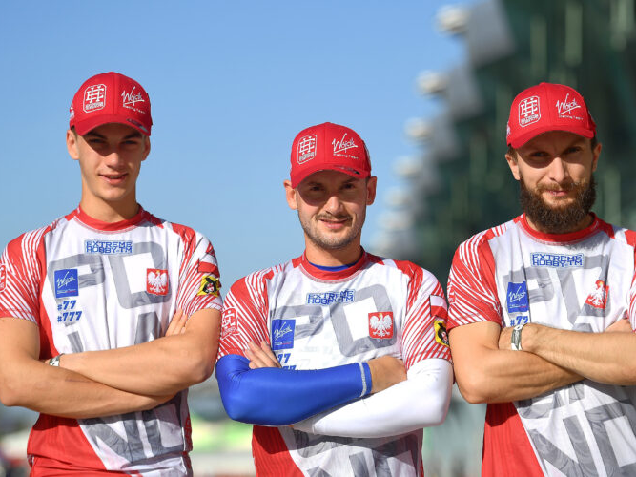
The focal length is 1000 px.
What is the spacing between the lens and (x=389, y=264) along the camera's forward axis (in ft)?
15.2

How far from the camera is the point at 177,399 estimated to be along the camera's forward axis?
180 inches

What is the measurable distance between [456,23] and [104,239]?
2740 centimetres

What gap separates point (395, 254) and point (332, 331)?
70.7m

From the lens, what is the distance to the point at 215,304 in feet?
15.2

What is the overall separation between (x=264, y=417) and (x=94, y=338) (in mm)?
895

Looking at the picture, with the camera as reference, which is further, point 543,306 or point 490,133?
point 490,133

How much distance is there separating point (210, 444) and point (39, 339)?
35881mm

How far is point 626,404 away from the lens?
13.8 feet

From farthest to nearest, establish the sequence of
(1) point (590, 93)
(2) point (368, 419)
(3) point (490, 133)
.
(3) point (490, 133) → (1) point (590, 93) → (2) point (368, 419)

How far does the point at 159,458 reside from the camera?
4.44m

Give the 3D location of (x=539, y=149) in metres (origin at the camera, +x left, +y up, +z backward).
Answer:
(-0.98, 0.40, -4.45)

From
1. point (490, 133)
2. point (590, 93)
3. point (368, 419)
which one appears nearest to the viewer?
point (368, 419)

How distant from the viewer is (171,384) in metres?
4.36

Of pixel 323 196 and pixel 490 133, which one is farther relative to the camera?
pixel 490 133

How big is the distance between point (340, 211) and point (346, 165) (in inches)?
8.2

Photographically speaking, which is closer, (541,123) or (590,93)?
(541,123)

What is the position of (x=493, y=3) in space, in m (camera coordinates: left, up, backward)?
(-4.92, 6.59, -28.08)

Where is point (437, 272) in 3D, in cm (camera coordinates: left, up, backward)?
(-635, -180, -5340)

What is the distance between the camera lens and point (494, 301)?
4.37 metres

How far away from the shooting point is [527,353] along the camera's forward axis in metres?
4.18

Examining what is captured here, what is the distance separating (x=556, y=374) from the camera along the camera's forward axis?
4167mm

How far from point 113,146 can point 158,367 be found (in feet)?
3.53
